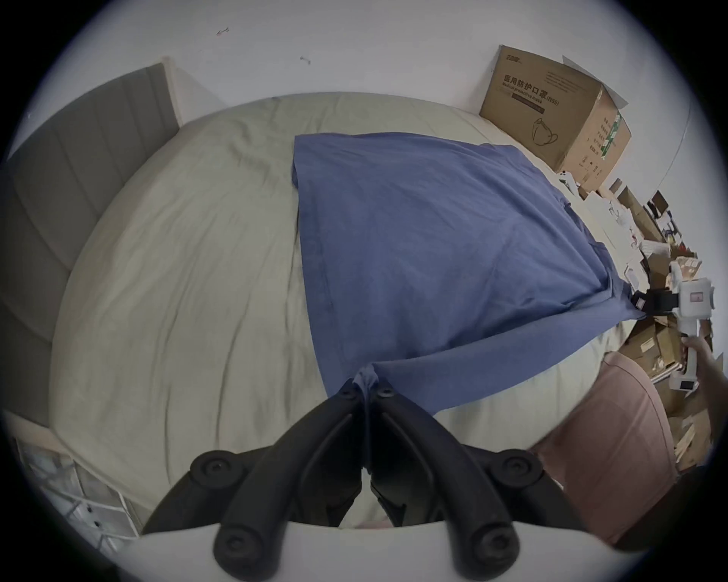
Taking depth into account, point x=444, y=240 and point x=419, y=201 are 7 centimetres apart.
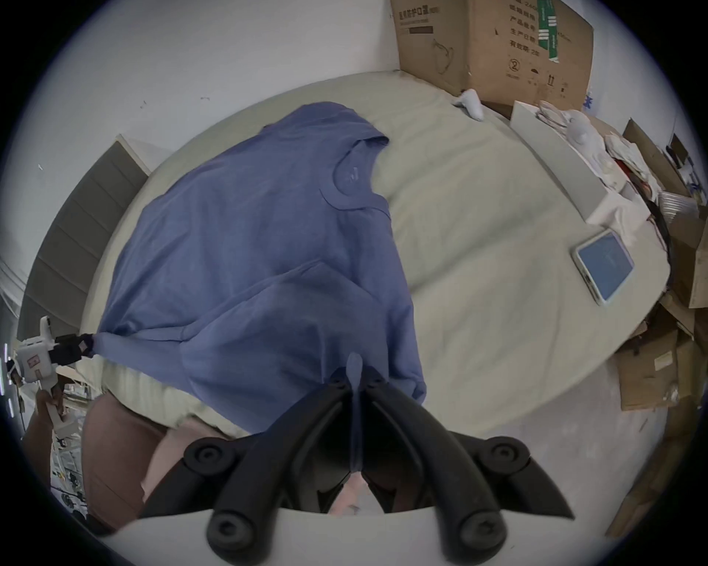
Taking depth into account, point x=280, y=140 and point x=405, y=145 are 22 centimetres apart.
